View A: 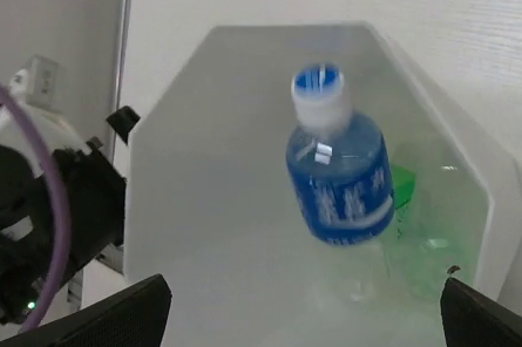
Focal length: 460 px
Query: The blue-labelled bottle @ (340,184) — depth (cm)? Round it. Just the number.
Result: 26
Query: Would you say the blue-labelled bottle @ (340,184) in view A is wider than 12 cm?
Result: nope
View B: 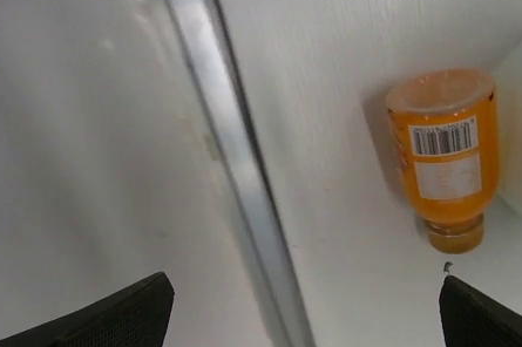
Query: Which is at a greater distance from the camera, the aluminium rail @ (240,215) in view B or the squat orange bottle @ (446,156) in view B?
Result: aluminium rail
